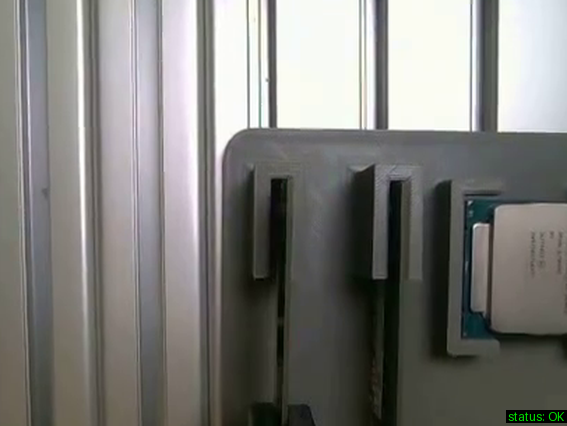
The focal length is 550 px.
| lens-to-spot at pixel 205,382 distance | 0.190 m |
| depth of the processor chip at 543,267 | 0.181 m |
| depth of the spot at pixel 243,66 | 0.201 m |
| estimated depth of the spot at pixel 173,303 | 0.192 m |
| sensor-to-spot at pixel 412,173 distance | 0.172 m |
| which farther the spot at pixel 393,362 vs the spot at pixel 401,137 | The spot at pixel 401,137 |
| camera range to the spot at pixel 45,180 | 0.192 m |
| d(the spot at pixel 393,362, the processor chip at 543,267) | 0.059 m |
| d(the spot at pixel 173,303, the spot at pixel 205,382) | 0.030 m |
